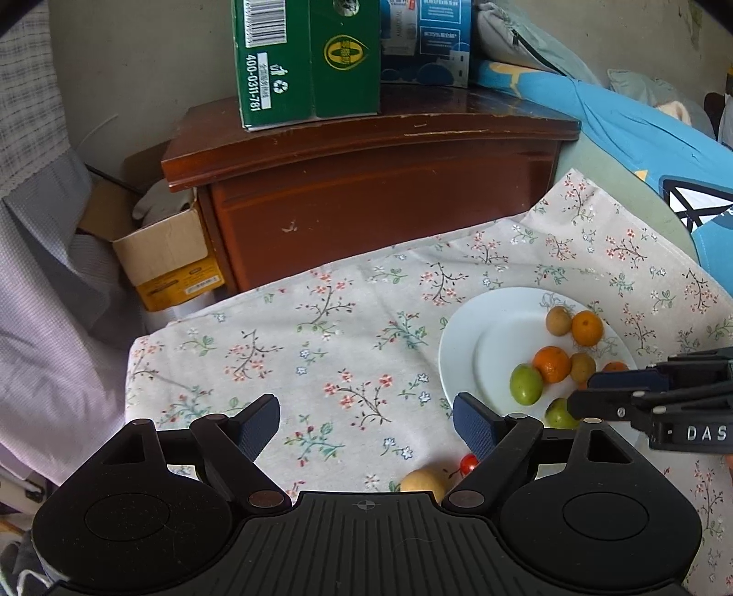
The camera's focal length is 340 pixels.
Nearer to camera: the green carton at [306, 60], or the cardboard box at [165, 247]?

The green carton

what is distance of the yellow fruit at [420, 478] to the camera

7.7 inches

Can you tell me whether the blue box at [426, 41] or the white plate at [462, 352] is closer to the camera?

The white plate

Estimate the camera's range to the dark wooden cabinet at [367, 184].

12.2 inches

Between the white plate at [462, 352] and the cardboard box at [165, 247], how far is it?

14.6 inches

